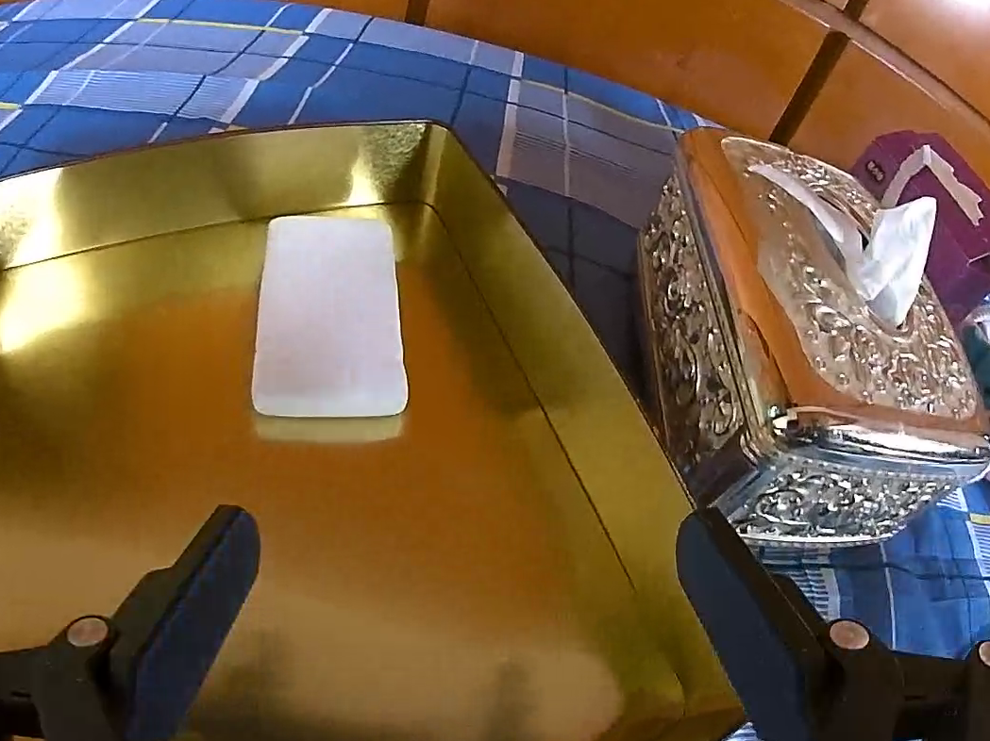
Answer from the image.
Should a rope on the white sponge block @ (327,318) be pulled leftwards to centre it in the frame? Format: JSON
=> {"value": "no"}
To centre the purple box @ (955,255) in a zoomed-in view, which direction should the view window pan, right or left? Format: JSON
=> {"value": "right"}
